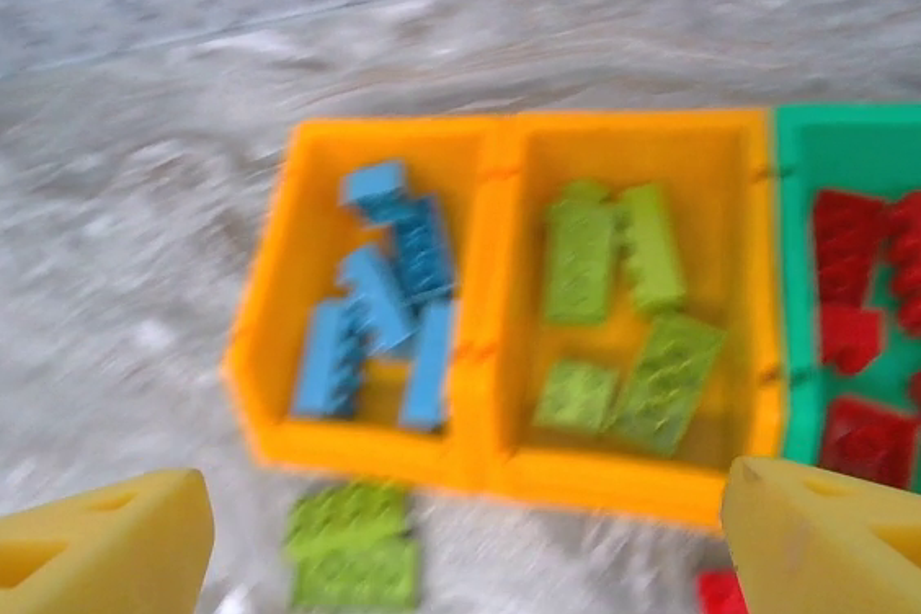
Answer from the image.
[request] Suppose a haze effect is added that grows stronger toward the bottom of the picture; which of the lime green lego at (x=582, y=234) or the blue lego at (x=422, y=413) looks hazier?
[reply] the blue lego
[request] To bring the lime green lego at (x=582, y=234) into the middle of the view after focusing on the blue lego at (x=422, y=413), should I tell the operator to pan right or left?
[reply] right
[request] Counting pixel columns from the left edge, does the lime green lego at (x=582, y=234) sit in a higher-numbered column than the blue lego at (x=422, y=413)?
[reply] yes
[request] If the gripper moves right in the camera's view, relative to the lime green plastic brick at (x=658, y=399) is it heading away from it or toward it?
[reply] toward it
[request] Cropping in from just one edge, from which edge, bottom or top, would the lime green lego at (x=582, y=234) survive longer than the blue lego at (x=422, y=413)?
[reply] bottom
